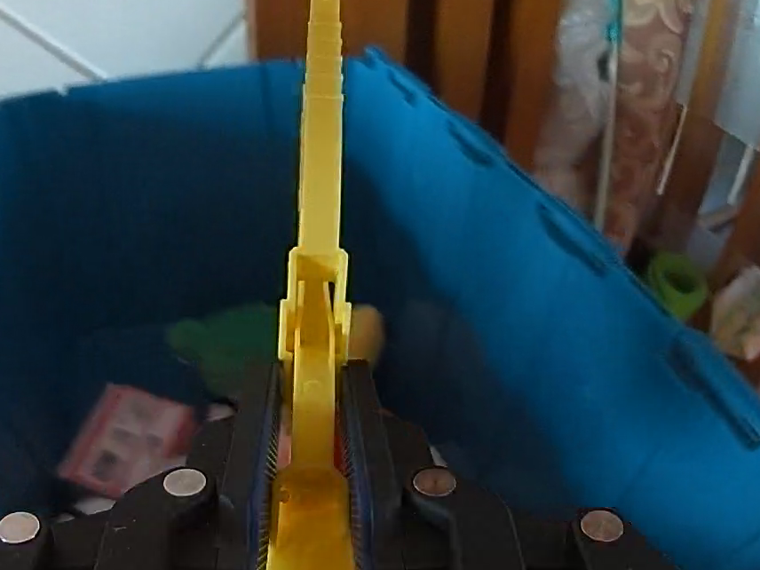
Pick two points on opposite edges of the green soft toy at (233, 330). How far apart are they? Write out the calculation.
True size ~ 10.2 cm
Edge pixels: (194, 367), (263, 303)
Size in pixels = sqrt((263 - 194)**2 + (367 - 303)**2) = 94 px
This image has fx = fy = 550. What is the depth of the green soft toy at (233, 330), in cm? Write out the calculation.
Distance from the camera = focal length * true size / size in pixels = 550 * 10.2 / 94 = 59.7 cm
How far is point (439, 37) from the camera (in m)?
0.803
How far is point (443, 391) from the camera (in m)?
0.455
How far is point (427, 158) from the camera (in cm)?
45.8
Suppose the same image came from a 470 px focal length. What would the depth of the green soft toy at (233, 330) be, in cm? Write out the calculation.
Distance from the camera = focal length * true size / size in pixels = 470 * 10.2 / 94 = 51.0 cm
